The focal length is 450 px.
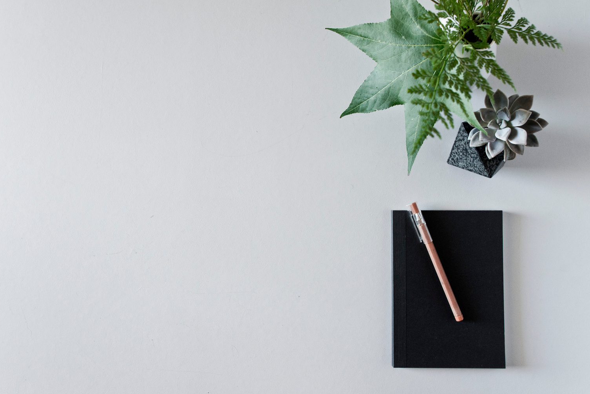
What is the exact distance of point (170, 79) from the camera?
0.71 metres

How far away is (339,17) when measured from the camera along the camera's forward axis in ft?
2.32

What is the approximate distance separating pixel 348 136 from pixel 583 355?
49cm

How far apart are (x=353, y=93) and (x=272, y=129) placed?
140mm

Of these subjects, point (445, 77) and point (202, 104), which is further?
point (202, 104)

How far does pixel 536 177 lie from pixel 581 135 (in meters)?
0.10

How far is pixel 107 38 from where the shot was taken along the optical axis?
0.72m

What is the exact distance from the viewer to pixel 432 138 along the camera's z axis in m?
0.72

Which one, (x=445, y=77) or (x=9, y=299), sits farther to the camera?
(x=9, y=299)

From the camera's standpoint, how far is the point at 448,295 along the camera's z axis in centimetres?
67

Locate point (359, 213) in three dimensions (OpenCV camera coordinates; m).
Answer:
(0.10, 0.03, 0.70)

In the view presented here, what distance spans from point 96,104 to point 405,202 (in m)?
0.52

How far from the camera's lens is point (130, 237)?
0.71m

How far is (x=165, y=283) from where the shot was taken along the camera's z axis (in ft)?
2.32

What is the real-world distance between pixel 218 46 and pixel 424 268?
48 cm

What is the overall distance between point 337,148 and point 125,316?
0.43 m

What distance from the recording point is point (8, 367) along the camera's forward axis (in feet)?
2.32

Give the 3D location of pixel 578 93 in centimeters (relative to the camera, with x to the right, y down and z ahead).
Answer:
(44, -16, 70)

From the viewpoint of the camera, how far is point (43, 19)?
0.72m

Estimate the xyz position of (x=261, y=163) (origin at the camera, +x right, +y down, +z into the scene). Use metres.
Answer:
(-0.05, -0.05, 0.71)
